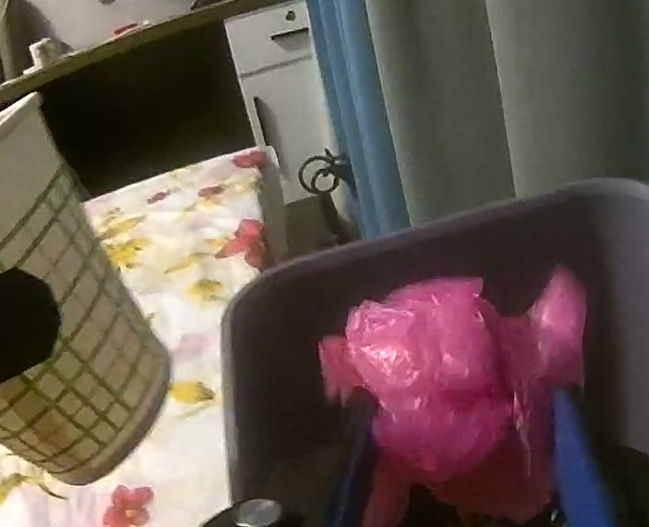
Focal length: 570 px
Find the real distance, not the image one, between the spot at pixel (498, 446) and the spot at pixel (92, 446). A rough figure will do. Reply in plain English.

Somewhere around 0.09 m.

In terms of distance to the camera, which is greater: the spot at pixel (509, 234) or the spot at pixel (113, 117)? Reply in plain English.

Looks like the spot at pixel (113, 117).

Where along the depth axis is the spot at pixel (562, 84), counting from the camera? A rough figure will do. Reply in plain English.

Estimated at 0.29 m.

